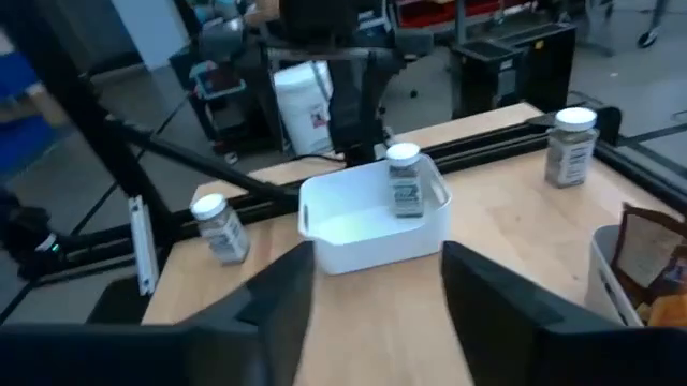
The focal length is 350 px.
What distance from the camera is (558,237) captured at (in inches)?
17.31

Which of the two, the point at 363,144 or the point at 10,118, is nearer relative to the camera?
the point at 363,144

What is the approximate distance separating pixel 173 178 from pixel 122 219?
480mm

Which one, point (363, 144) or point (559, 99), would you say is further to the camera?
point (559, 99)

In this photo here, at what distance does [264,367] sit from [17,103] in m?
5.142

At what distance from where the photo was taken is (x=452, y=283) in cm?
9.8

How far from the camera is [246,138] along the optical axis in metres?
2.758

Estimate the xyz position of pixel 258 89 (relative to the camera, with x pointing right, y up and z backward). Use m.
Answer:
(-0.070, 0.085, -0.279)

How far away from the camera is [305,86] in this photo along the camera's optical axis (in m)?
2.135

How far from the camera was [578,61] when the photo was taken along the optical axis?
290.5 cm

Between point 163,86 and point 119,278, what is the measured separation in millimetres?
3830

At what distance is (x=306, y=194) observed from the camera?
1.697 feet

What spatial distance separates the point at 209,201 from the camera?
1.612 ft

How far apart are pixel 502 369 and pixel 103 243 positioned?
73.9 cm

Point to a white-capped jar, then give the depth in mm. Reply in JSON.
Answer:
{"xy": [405, 181], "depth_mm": 488}

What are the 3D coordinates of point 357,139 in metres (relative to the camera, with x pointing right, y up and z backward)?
(0.019, 0.086, -0.544)

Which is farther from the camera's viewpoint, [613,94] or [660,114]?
[613,94]

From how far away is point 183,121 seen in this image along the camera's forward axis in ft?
12.453
